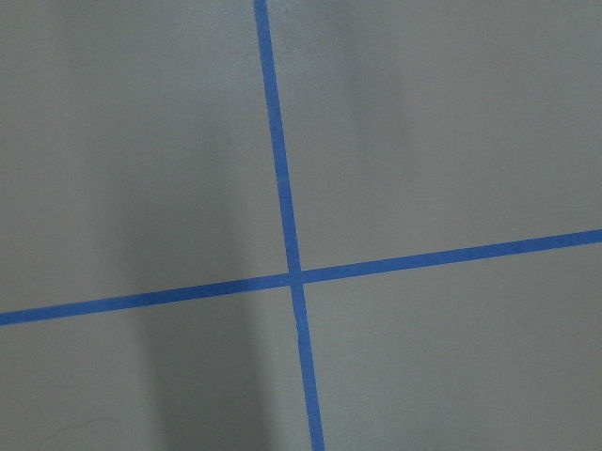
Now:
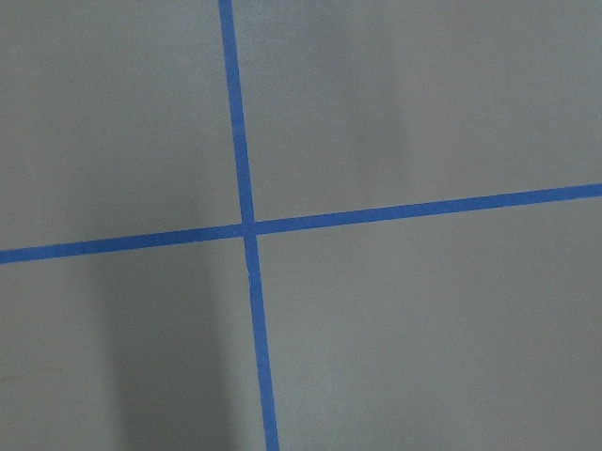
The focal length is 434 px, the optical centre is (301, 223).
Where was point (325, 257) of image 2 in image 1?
[372, 305]
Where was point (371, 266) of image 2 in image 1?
[418, 312]
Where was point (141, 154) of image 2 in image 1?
[189, 208]
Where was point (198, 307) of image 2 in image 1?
[248, 356]
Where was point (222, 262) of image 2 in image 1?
[270, 311]
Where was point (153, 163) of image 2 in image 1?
[201, 216]
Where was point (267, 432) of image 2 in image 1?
out of view
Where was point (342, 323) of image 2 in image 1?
[391, 370]
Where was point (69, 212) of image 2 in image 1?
[121, 266]
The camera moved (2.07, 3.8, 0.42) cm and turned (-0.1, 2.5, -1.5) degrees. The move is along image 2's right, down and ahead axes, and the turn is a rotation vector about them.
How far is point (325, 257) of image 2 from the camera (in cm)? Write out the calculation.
Match in image 1: (372, 305)
Lens distortion: small
Without the rotation = (372, 305) rotated by (0.1, -2.5, 1.5) degrees = (351, 305)
Parallax in y = 305 - 257 = 48 px
Pixels from centre = 305 - 223 = 82 px
Depth = (focal length · move down - pixels from centre · move ahead) / parallax = (434 · 3.8 - 82 · 0.42) / 48 = (1649.2 - 34.44) / 48 = 1614.76 / 48 = 33.6 cm
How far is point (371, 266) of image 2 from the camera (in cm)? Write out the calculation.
Match in image 1: (418, 312)
Lens distortion: small
Without the rotation = (418, 312) rotated by (0.1, -2.5, 1.5) degrees = (396, 313)
Parallax in y = 313 - 266 = 47 px
Pixels from centre = 313 - 223 = 90 px
Depth = (focal length · move down - pixels from centre · move ahead) / parallax = (434 · 3.8 - 90 · 0.42) / 47 = (1649.2 - 37.8) / 47 = 1611.4 / 47 = 34.3 cm
